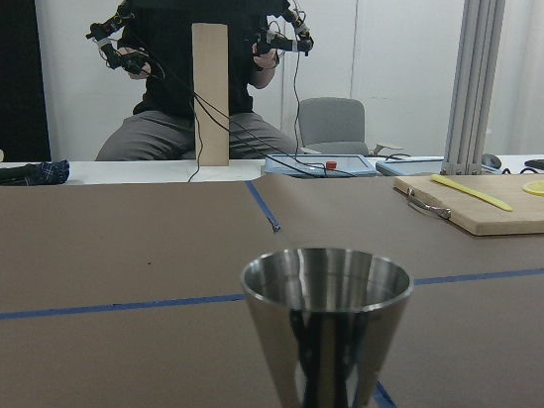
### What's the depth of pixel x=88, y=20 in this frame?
230.8 cm

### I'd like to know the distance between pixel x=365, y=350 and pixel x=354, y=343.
0.6 cm

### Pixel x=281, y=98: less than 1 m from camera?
no

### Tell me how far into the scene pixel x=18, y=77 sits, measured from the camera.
222.3 cm

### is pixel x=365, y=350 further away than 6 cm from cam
yes

